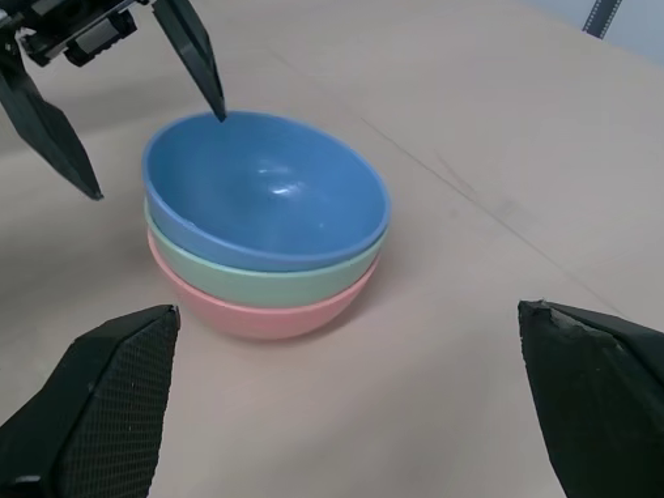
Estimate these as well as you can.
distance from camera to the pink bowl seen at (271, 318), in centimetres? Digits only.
26.1
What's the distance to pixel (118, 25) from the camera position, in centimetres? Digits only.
23.1
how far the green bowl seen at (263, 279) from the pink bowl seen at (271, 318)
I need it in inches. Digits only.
1.1
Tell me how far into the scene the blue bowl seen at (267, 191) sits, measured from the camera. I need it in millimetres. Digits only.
342
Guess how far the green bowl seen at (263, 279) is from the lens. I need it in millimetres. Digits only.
244
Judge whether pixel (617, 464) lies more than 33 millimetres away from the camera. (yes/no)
yes
